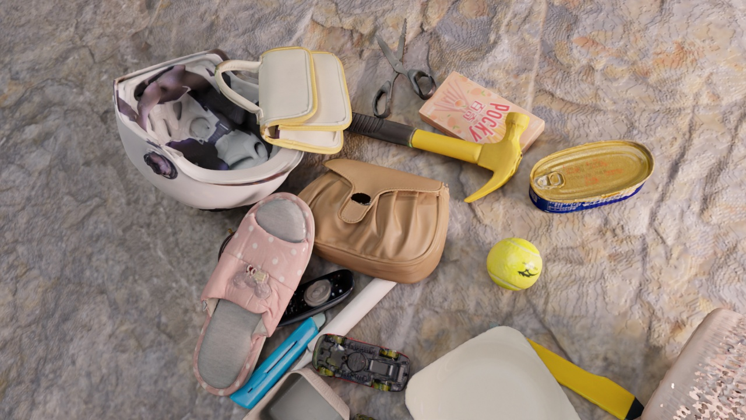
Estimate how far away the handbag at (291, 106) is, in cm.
72.5
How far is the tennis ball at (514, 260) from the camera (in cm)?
65.3
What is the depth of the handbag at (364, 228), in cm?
69.3
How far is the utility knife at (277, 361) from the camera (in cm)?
69.6
